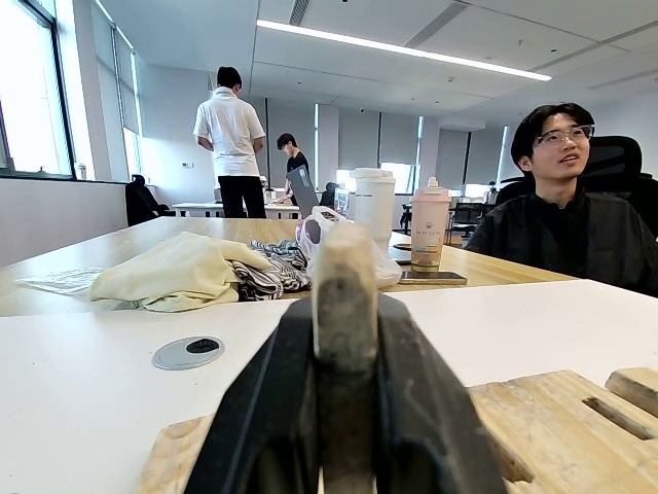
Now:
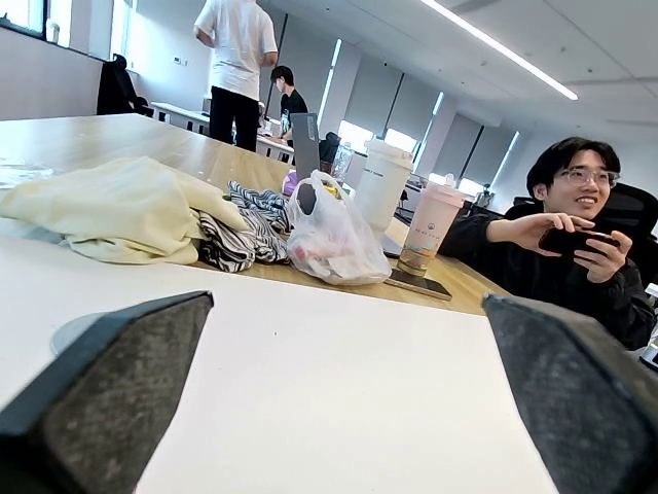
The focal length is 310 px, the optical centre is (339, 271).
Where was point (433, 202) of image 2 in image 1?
[424, 204]
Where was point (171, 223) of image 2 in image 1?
[213, 272]
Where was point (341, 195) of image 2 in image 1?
[341, 219]
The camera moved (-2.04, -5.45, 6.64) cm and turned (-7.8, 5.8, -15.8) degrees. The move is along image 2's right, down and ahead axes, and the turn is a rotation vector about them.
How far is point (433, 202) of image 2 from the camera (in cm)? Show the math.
In image 1: (424, 204)
Lens distortion: small
Corrected for the turn = (424, 204) rotated by (7.8, -5.8, 15.8) degrees = (414, 183)
Shift in x = 414 - 433 = -19 px
Pixels from centre = 414 - 339 = 75 px
Depth = (focal length * move right - pixels from centre * move ahead) / shift = (310 * (-2.04) - 75 * 6.64) / (-19) = (-632.4 - 498) / (-19) = -1130.4 / (-19) = 59.5 cm
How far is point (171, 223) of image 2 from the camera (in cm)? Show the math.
In image 1: (213, 272)
Lens distortion: small
Corrected for the turn = (213, 272) rotated by (7.8, -5.8, 15.8) degrees = (183, 188)
Shift in y = 188 - 223 = -35 px
Pixels from centre = 188 - 271 = -83 px
Depth = (focal length * move down - pixels from centre * move ahead) / shift = (310 * (-5.45) - (-83) * 6.64) / (-35) = (-1689.5 - (-551.12)) / (-35) = -1138.38 / (-35) = 32.5 cm
